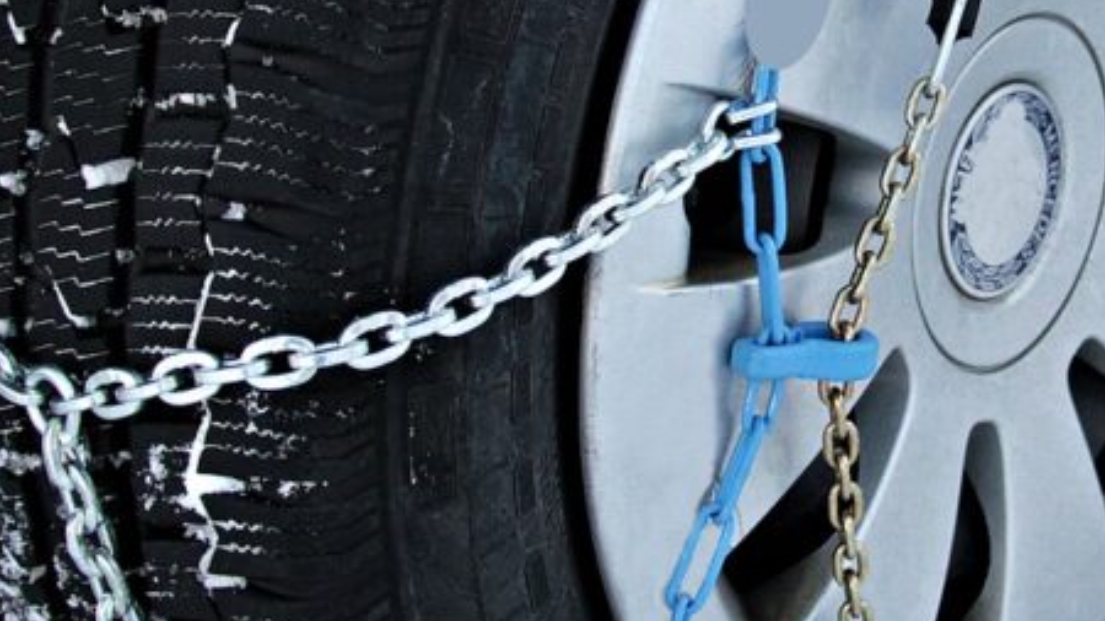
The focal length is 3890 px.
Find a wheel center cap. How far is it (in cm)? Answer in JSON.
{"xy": [1003, 190], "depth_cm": 128.6}
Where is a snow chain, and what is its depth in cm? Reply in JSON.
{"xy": [759, 155], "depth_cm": 117.8}
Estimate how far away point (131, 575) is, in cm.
112.1
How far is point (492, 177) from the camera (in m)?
1.12
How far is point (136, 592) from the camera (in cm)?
112.1
